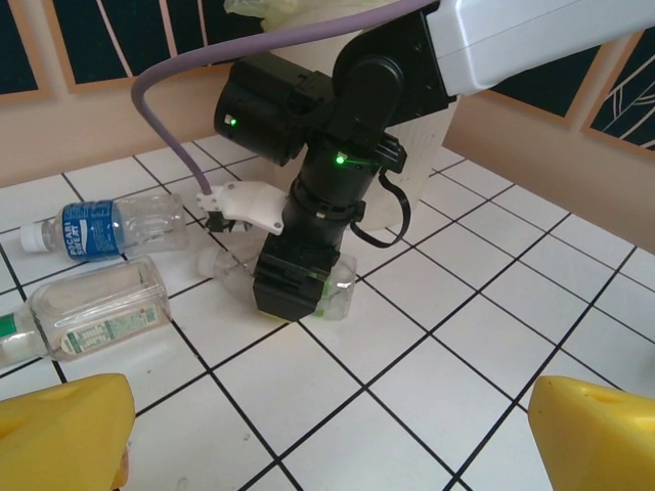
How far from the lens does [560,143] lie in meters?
0.682

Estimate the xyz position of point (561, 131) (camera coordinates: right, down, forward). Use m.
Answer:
(0.397, -0.196, 0.675)

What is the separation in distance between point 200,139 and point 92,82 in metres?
0.181

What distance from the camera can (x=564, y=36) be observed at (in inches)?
8.37

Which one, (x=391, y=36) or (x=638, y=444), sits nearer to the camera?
(x=638, y=444)

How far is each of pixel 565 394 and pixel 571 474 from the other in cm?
1.5

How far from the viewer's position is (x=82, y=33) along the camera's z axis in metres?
0.504

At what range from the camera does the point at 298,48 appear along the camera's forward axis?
0.408m

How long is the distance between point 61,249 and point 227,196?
247mm

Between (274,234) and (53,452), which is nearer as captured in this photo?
(53,452)

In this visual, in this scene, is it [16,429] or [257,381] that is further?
[257,381]

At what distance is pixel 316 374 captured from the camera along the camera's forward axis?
37.1cm

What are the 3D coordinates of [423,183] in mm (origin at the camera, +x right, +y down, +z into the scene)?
(122, -80, 504)

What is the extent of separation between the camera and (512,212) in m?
0.628

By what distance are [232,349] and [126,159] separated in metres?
0.390

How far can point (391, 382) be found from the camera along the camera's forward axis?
0.375 metres

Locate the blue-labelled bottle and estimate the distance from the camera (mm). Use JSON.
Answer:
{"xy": [102, 227], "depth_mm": 412}

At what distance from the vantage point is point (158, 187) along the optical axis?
56.4 cm
